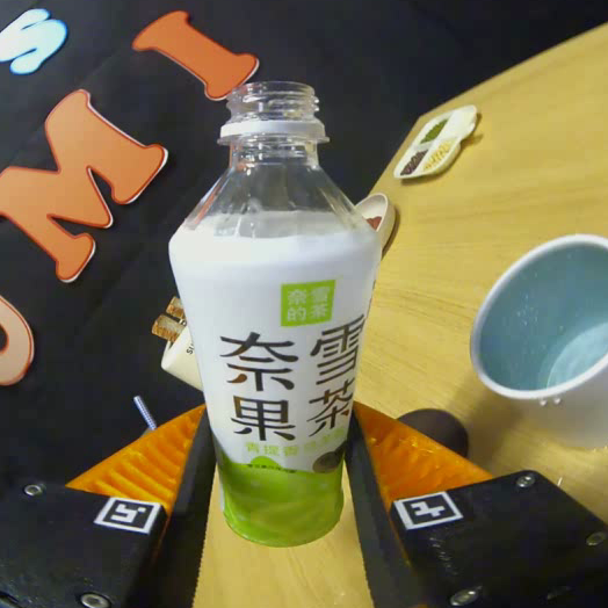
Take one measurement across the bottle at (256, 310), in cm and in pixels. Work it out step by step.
Actual size ≈ 4.8 cm
Edge pixels: (180, 298), (364, 327)
Size in the image = √((364 - 180)² + (327 - 298)²) = 186 px
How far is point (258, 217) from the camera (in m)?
0.086
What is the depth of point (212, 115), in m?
0.660
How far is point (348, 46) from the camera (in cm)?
72.7
